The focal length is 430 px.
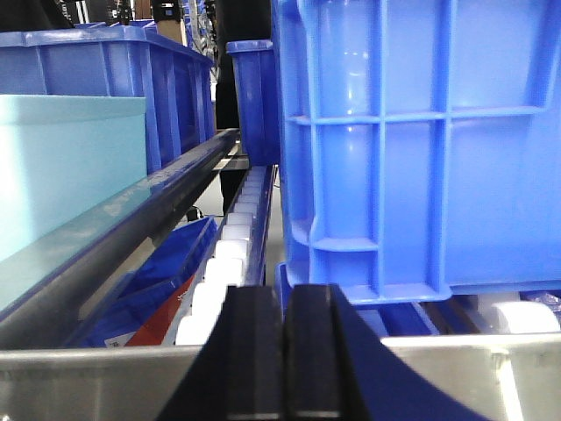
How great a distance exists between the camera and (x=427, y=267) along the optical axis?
9.04 inches

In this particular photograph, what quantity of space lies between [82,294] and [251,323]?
8.32 inches

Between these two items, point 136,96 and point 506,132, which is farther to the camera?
point 136,96

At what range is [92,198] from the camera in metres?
0.366

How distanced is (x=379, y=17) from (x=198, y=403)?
0.174 metres

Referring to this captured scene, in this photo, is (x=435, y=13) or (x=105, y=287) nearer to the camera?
(x=435, y=13)

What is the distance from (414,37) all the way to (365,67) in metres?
0.025

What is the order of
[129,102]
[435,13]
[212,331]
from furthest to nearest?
[129,102], [435,13], [212,331]

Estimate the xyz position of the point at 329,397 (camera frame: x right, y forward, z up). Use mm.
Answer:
(8, 73, -34)

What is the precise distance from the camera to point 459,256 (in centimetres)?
23.1

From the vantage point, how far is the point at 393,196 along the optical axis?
0.216 m

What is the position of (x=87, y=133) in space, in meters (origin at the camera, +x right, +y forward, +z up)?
(-0.158, 0.357, 0.051)

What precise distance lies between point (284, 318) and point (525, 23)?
7.25 inches

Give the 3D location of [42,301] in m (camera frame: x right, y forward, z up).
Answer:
(-0.125, 0.230, -0.055)

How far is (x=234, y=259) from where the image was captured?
1.037ft

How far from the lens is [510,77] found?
20.5 cm

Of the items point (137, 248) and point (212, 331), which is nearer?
point (212, 331)

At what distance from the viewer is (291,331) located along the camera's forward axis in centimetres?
8.9

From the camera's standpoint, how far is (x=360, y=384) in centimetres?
6.9

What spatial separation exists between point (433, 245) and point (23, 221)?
9.47 inches

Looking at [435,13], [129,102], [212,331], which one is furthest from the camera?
[129,102]

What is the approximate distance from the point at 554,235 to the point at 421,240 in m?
0.067

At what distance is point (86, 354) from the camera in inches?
6.90
